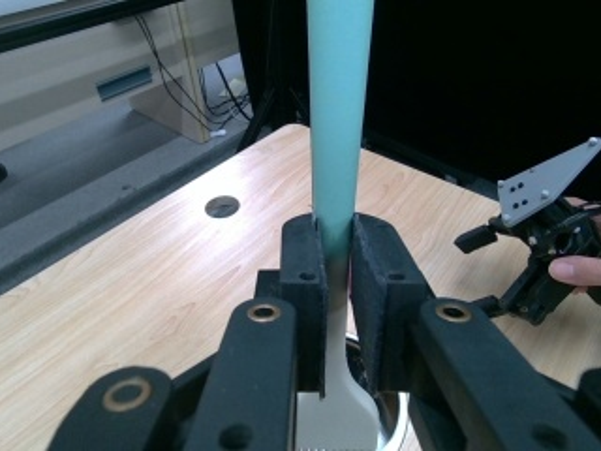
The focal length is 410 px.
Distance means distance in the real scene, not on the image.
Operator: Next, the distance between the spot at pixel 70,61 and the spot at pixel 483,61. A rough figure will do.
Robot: Going straight from the spot at pixel 70,61 to the spot at pixel 483,61 covers 1208 mm.
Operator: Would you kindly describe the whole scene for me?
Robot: A black gripper is holding a utensil with a long light-blue handle over a pale table, with a round, shiny-rimmed object partly visible below. On the right, a hand is touching another black device with a light-coloured plate on it. Behind the table there is a dark area, along with some loose cables and grey flooring.
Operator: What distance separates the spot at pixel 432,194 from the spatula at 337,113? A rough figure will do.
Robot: The vector from the spot at pixel 432,194 to the spatula at 337,113 has a length of 538 mm.
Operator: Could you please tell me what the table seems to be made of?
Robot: The table seems to be made of light-coloured wood or a wood-effect laminate.
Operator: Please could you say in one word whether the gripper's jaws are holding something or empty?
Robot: Holding
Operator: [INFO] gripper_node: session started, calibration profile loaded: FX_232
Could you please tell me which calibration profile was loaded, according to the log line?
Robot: The calibration profile that was loaded is FX_232.
